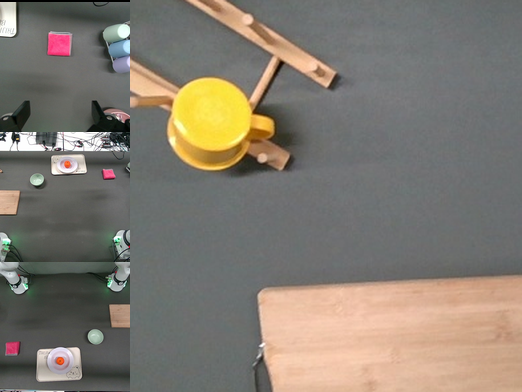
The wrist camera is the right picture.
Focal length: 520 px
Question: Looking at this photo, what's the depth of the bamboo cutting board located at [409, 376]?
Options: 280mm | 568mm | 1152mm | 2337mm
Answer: 568mm

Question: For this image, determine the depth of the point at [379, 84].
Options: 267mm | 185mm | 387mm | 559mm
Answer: 559mm

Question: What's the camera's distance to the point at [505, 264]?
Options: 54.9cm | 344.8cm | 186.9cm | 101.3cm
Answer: 54.9cm

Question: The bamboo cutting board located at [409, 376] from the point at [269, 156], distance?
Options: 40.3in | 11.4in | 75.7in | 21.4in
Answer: 11.4in

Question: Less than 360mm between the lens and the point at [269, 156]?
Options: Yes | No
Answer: No

